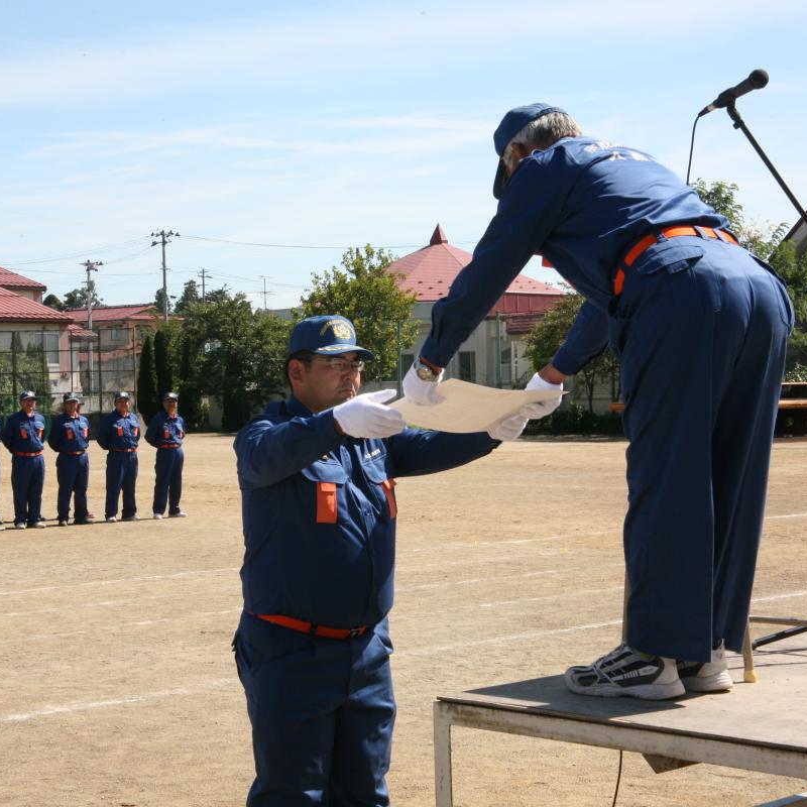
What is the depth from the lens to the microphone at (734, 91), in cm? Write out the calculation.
Edge pixels: (700, 117), (766, 71)
True size across the line of sight ≈ 34.0 cm
Apparent size = √((766 − 700)² + (117 − 71)²) = 80 px
Focal length ≈ 1330 px
Depth = focal length × true size ÷ apparent size = 1330 × 34.0 ÷ 80 = 565.2 cm
